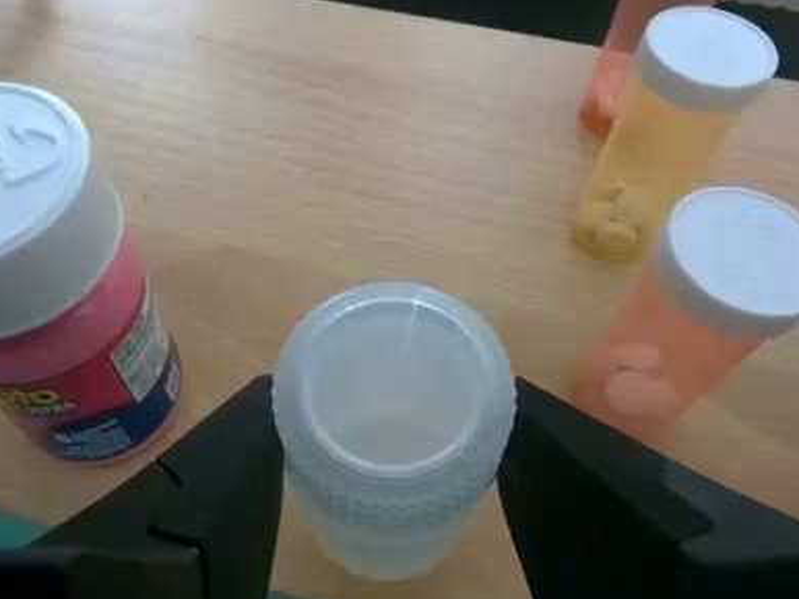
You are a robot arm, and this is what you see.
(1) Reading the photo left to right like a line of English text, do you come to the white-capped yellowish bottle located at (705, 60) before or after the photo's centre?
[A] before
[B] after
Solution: [B]
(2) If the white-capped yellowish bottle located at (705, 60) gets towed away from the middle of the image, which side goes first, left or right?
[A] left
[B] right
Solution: [B]
